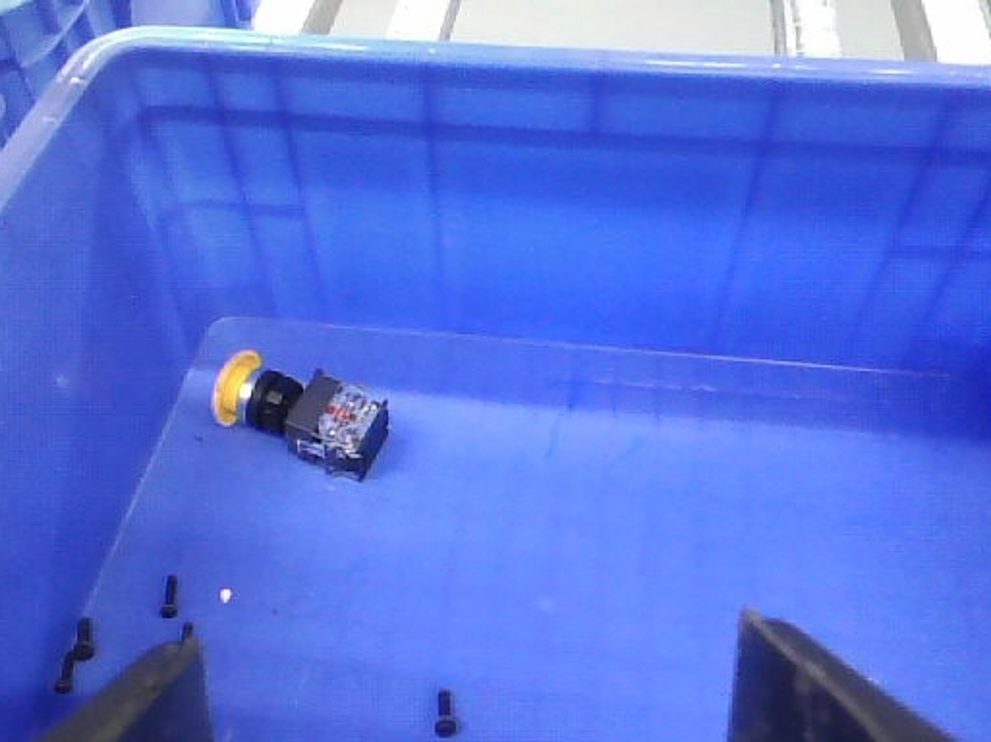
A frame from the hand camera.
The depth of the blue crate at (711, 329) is 476 millimetres.
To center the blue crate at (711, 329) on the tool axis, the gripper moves 125 millimetres right and 44 millimetres down.
